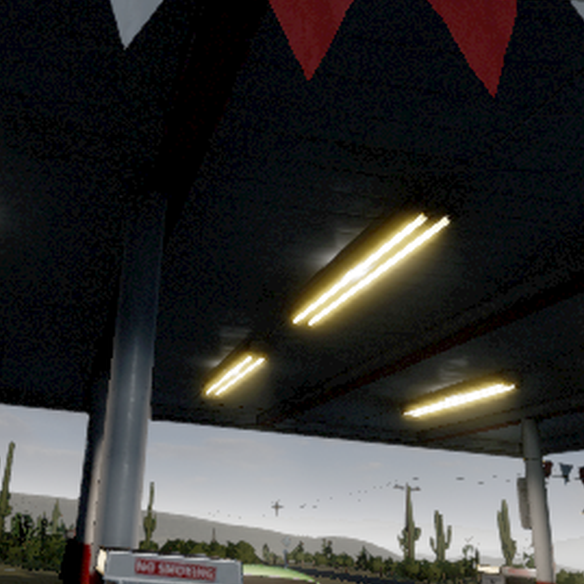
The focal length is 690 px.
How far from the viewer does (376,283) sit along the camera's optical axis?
23.7ft

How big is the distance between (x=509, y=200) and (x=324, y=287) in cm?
206

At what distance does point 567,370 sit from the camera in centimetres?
1035

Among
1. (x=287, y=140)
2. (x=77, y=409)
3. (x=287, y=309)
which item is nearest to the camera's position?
(x=287, y=140)

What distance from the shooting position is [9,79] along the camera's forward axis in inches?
153

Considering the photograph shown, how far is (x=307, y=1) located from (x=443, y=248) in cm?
443

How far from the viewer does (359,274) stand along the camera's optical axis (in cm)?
665

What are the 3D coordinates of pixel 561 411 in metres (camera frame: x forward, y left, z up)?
(12.10, -4.10, -1.85)

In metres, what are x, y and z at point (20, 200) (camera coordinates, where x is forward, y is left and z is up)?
(5.42, 2.24, 0.76)

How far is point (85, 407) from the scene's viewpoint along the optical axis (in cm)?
1388

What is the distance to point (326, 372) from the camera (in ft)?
36.1

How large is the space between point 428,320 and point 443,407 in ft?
14.0

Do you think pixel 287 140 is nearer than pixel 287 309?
Yes

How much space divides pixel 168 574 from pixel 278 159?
2815 millimetres

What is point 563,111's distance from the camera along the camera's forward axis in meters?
4.41

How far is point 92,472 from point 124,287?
20.6 ft

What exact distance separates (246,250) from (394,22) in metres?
3.13

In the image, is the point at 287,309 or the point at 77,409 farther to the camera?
the point at 77,409

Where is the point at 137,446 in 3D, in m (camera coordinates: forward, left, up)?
(4.27, 0.97, -0.96)

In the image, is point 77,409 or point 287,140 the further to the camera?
point 77,409

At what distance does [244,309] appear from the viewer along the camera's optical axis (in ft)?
26.6

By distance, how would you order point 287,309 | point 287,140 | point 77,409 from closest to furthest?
point 287,140
point 287,309
point 77,409

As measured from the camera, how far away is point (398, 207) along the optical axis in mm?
5587
